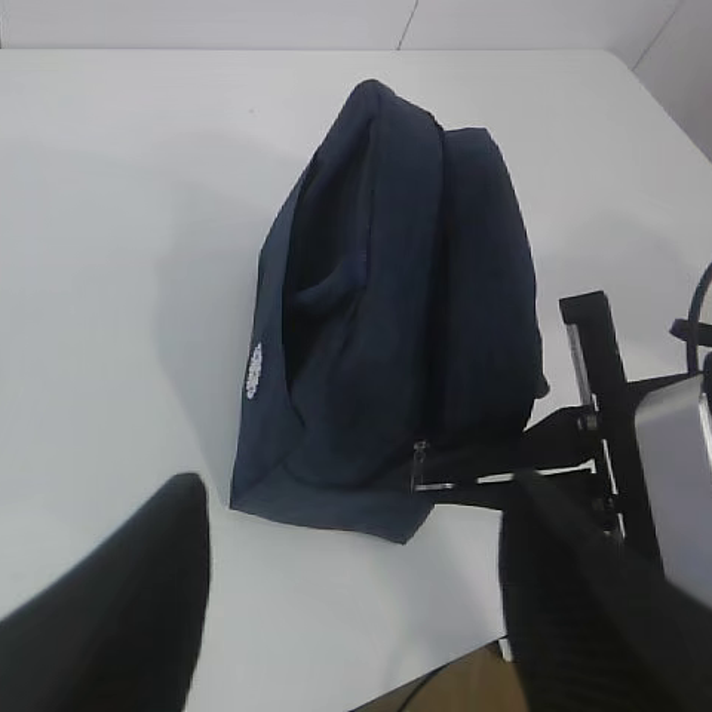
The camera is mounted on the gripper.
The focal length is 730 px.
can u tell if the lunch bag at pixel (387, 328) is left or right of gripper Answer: right
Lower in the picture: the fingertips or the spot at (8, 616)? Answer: the spot at (8, 616)
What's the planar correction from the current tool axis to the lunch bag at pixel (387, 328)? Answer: 1.5 cm to the right, then 3.2 cm down
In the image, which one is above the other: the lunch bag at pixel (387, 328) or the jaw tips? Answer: the lunch bag at pixel (387, 328)
